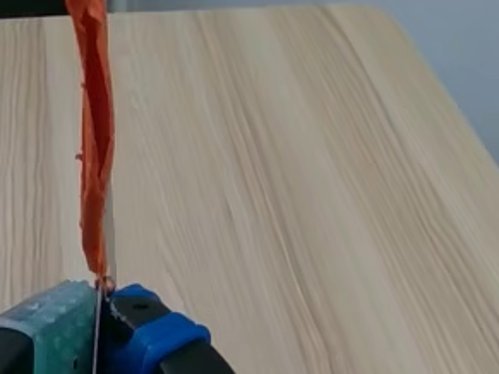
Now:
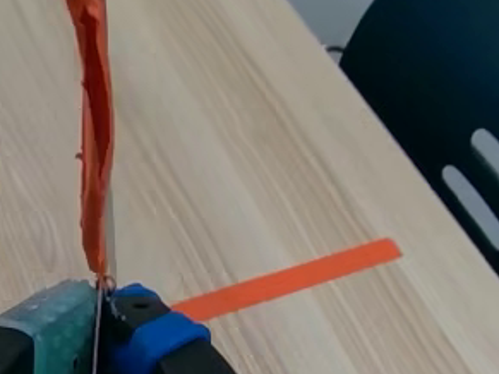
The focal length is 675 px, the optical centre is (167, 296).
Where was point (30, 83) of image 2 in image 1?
[232, 310]
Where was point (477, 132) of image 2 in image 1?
out of view
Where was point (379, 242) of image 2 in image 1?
out of view
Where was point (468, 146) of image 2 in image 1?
out of view
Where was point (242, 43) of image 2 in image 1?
[486, 286]
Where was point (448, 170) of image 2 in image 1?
out of view
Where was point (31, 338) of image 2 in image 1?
on the gripper
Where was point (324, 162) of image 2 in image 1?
out of view
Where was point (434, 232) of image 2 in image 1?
out of view
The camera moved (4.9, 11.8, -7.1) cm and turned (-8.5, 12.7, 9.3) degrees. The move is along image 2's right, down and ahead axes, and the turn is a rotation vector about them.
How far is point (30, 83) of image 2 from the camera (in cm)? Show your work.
In image 1: (232, 310)
Lens distortion: small
With the camera's turn undone = (232, 310) rotated by (8.5, -12.7, -9.3) degrees = (75, 211)
Disparity in y = 211 - 83 = 128 px
Pixels from centre = 211 - 296 = -85 px
Depth = (focal length * move down - pixels from centre * move ahead) / disparity = (675 * 11.8 - (-85) * (-7.1)) / 128 = (7965 - 603.5) / 128 = 7361.5 / 128 = 57.5 cm
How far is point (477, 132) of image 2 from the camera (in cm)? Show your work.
In image 1: out of view, so can't triangulate
Estimated depth ~ 68.9 cm
